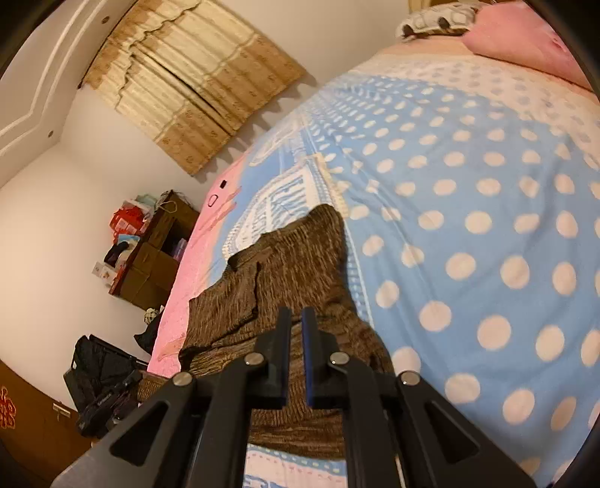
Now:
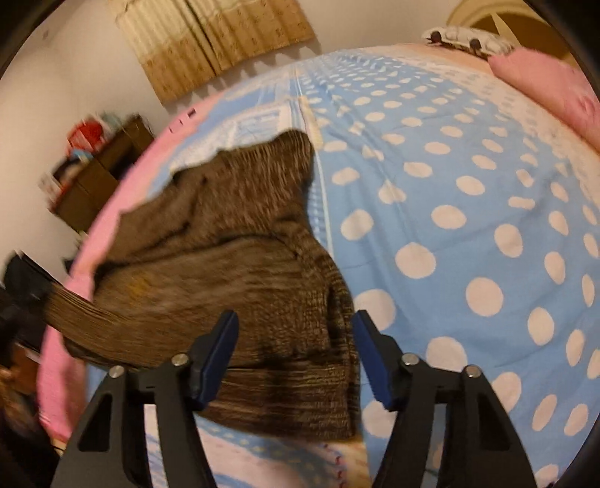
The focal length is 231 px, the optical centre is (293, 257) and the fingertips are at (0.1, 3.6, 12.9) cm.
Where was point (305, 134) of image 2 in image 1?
[330, 206]
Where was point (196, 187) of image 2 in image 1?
[253, 273]
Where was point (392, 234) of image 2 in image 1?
[415, 296]
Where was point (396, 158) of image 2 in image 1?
[411, 213]
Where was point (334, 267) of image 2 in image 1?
[374, 336]
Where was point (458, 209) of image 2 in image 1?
[468, 254]
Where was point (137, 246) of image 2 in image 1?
[216, 331]
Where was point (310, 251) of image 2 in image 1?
[354, 328]
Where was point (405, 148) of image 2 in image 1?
[417, 197]
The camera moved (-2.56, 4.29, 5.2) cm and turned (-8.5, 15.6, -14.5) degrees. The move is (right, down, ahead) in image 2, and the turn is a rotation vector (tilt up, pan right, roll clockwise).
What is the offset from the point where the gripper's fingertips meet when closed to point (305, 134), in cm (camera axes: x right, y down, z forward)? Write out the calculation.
Same point in image 1: (330, 206)
Lens distortion: too large to triangulate
Depth ≈ 26.6 cm
Right of the camera ≈ 1.5 cm
Down from the camera ≈ -15.8 cm
From the fingertips = (right, down, depth) - fingertips = (1.5, -15.8, 26.6) - (0.1, 3.6, 12.9) = (1.4, -19.4, 13.7) cm
Between the fingers? no
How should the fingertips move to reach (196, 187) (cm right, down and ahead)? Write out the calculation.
Same point in image 1: (253, 273)
Lens distortion: too large to triangulate
Depth ≈ 30.5 cm
Right of the camera ≈ -14.1 cm
Down from the camera ≈ -10.3 cm
From the fingertips = (right, down, depth) - fingertips = (-14.1, -10.3, 30.5) - (0.1, 3.6, 12.9) = (-14.2, -13.9, 17.6) cm
Between the fingers? no
